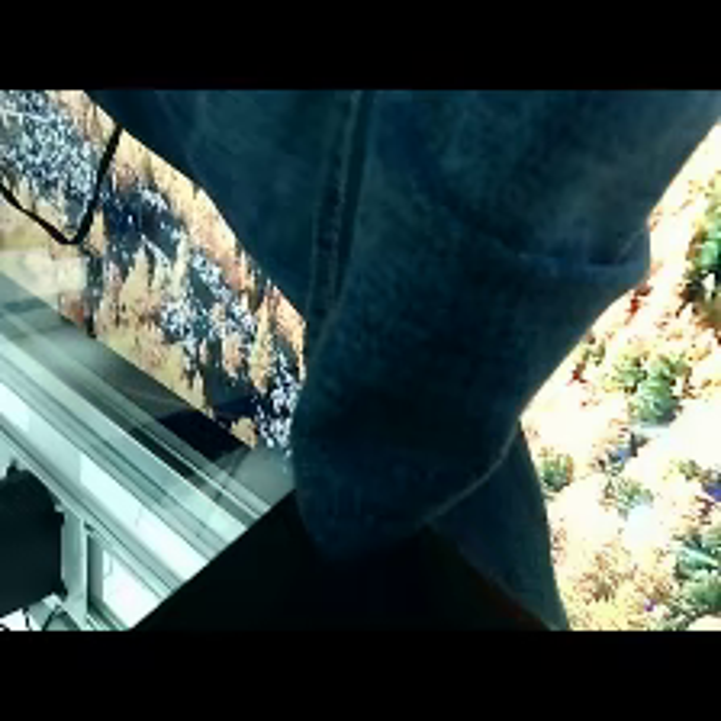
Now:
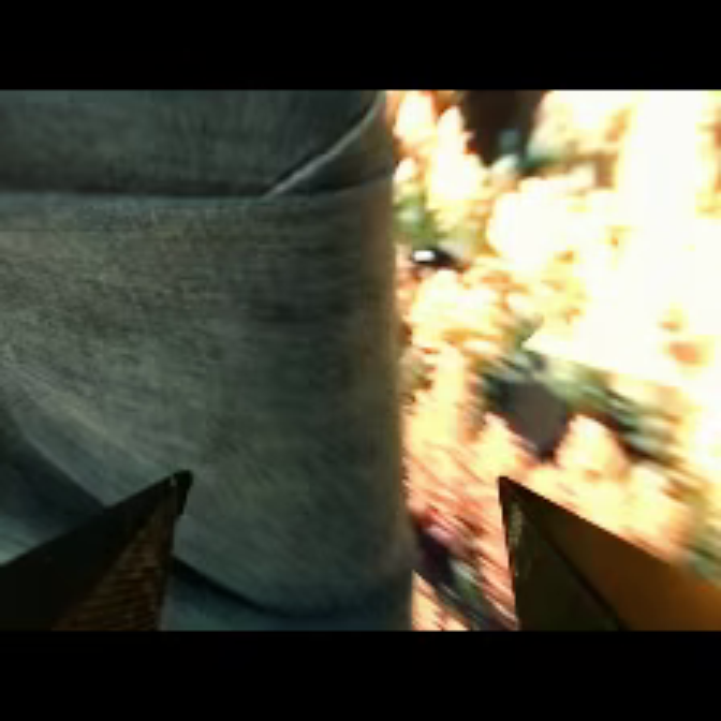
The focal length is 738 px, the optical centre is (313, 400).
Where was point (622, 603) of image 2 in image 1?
on the gripper
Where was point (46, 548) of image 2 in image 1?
on the gripper
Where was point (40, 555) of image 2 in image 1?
on the gripper
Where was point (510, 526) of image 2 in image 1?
on the gripper
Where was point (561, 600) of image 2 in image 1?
on the gripper
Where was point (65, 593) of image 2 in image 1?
on the gripper
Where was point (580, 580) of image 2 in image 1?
on the gripper
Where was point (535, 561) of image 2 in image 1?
on the gripper
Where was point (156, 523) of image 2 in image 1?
on the gripper
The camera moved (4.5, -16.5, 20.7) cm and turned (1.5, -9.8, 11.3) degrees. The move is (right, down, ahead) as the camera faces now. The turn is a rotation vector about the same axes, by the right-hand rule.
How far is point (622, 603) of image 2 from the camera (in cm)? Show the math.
Match in image 1: it moves with the camera, so can't triangulate
Depth ≈ 11.1 cm
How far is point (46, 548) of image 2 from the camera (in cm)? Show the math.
Match in image 1: it moves with the camera, so can't triangulate
Depth ≈ 12.4 cm
